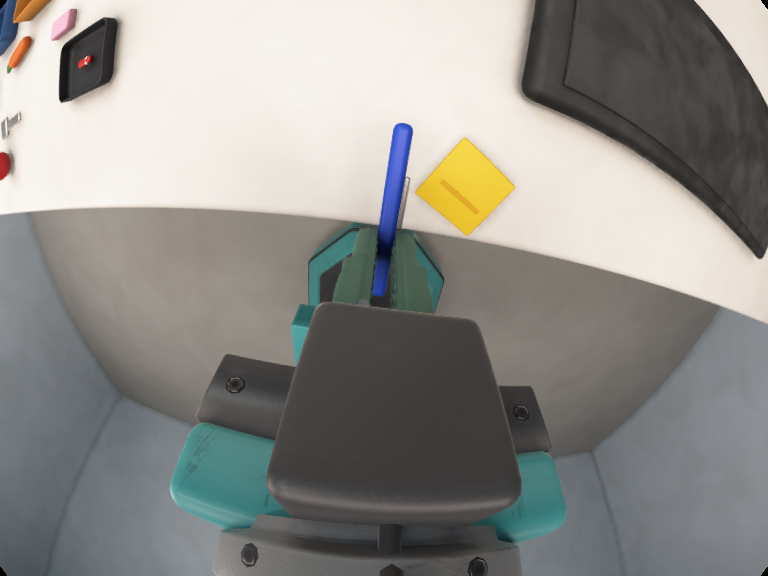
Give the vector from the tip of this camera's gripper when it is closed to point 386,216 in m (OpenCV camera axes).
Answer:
(0.001, -0.012, -0.017)

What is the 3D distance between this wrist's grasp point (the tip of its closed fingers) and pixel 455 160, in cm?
8.0

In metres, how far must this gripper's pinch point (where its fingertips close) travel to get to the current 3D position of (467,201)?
0.077

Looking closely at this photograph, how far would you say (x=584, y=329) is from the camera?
1.236m

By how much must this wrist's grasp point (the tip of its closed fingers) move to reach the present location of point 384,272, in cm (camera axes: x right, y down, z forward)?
(0.0, 1.7, 0.3)

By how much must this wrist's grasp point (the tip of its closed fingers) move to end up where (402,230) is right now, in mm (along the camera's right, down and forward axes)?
(59, -158, 736)

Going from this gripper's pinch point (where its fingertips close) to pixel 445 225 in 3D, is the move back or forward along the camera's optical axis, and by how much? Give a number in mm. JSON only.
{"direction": "forward", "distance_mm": 47}

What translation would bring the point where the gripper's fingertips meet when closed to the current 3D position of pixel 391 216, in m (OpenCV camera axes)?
(0.003, -0.012, -0.018)

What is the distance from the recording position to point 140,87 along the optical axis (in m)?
0.137

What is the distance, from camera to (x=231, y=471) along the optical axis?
0.128ft

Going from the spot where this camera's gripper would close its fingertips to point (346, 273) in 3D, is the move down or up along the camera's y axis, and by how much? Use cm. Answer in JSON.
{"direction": "down", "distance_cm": 2.0}

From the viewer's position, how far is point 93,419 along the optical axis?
1.569 metres

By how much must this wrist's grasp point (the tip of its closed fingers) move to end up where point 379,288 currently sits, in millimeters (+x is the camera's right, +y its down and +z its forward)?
(-3, 27, 9)

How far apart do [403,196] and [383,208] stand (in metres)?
0.013

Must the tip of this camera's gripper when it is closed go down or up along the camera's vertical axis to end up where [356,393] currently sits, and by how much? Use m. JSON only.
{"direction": "down", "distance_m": 0.040}

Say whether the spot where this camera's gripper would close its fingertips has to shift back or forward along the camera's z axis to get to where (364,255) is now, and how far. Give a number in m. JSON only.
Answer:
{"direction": "back", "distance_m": 0.035}

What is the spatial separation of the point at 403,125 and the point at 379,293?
10.0 centimetres

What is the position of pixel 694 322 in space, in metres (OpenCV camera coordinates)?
(2.332, 0.259, 1.216)

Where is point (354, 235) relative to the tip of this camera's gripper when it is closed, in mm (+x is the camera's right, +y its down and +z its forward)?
(-90, -133, 690)
